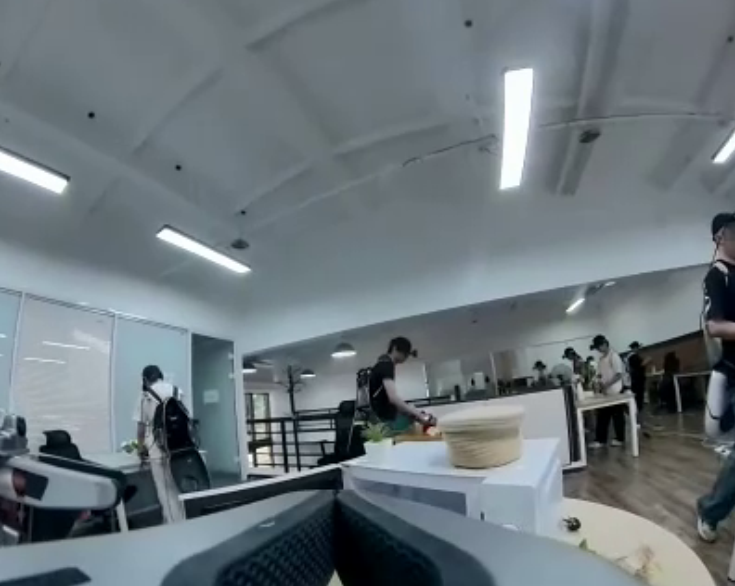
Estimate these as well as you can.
I need to know which of the spot at (x=147, y=492) and the spot at (x=138, y=217) is farther from the camera.
the spot at (x=138, y=217)
Which is closer to the camera if you compare the spot at (x=377, y=290) and the spot at (x=225, y=254)?
the spot at (x=225, y=254)
What distance is the spot at (x=104, y=260) from the camera at? Answer in centimetres.
277 cm
